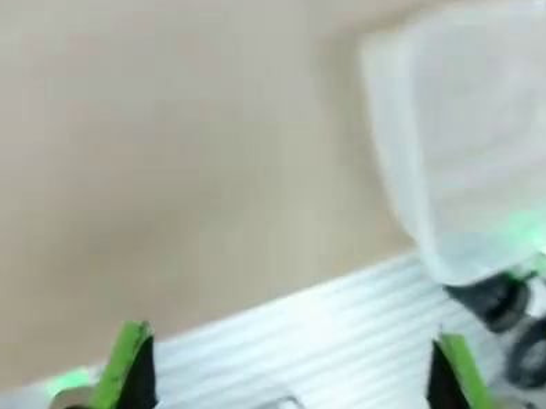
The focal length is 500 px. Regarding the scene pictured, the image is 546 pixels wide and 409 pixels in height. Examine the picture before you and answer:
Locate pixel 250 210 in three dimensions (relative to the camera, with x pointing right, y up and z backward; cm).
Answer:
(-1.8, -0.5, -40.7)

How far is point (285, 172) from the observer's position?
0.405 m

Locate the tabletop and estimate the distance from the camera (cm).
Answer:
[98, 86], 34.5 cm

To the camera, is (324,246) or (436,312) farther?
(436,312)

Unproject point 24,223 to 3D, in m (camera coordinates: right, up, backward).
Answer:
(-0.193, -0.014, -0.358)

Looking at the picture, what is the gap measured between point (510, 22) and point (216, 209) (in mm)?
325

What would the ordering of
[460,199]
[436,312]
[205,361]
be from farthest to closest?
[436,312]
[205,361]
[460,199]

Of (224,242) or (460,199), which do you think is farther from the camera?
(460,199)

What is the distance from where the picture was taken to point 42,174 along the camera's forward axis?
35.2cm

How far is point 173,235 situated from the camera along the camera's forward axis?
39.5 cm

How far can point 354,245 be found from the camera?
0.446 metres

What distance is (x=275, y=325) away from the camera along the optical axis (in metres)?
0.621

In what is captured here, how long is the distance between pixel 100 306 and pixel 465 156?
0.354m

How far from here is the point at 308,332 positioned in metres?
0.638

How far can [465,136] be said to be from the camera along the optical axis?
442 millimetres

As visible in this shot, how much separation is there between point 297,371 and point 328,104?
40.0 cm

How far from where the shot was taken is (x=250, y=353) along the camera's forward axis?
62.4 centimetres

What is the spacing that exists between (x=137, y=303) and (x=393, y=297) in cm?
37.9
